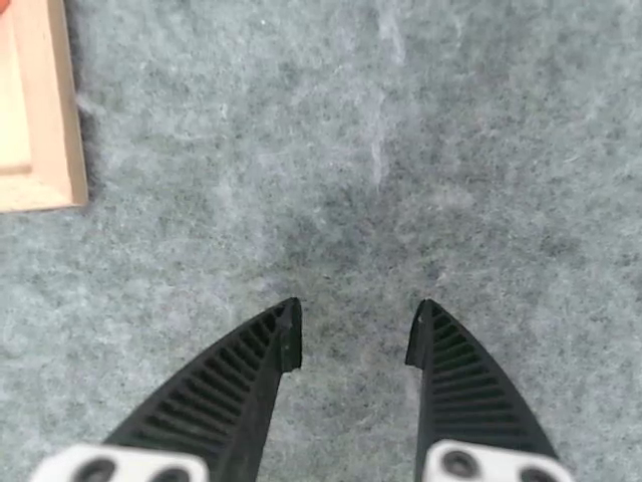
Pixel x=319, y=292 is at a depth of 13.6 cm.
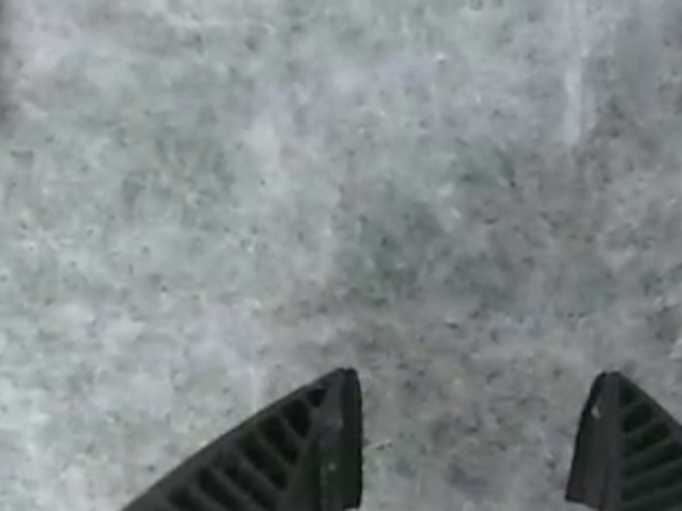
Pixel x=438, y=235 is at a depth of 13.1 cm.
